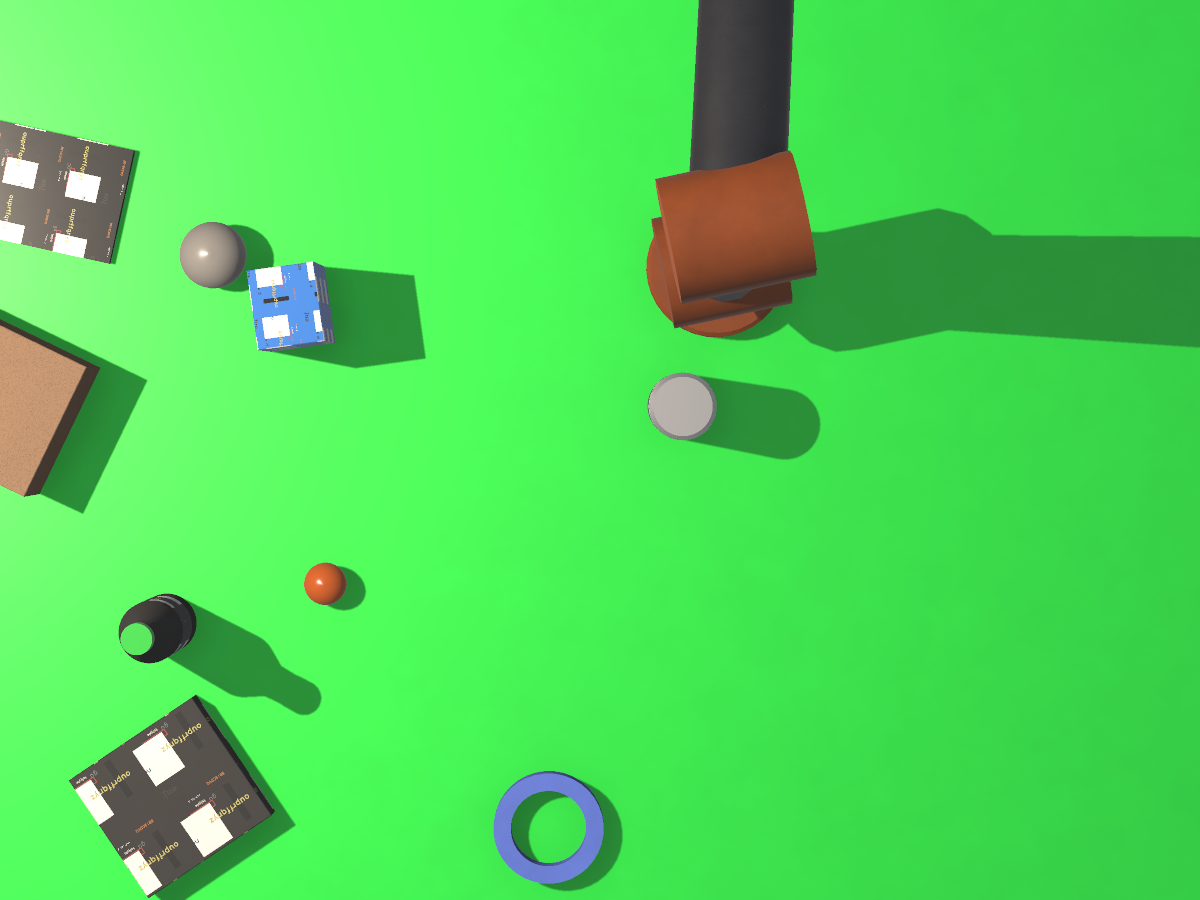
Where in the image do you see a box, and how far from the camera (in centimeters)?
[172, 796], 345.8 centimeters

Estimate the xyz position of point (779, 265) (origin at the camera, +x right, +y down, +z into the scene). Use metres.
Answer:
(0.149, -0.153, 2.863)

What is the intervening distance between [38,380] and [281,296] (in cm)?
25.9

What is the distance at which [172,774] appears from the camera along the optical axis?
3458mm

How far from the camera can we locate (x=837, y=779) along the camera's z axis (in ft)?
11.464

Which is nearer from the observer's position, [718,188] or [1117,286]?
[718,188]

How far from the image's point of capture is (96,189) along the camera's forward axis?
347.3cm

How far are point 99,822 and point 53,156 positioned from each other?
67.1 centimetres

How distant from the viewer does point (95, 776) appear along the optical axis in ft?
11.344

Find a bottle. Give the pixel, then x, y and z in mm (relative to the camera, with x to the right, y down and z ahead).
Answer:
[157,628], at (-424, 171, 3308)

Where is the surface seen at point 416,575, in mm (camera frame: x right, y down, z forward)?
(-186, 127, 3491)

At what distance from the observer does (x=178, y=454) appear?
3489 mm

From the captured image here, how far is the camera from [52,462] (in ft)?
11.391

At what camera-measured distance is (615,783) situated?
349.4cm

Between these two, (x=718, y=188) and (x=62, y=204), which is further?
(x=62, y=204)

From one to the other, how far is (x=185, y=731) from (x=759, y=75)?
38.52 inches

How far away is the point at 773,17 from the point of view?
2.941 meters

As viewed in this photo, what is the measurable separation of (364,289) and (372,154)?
0.136 m
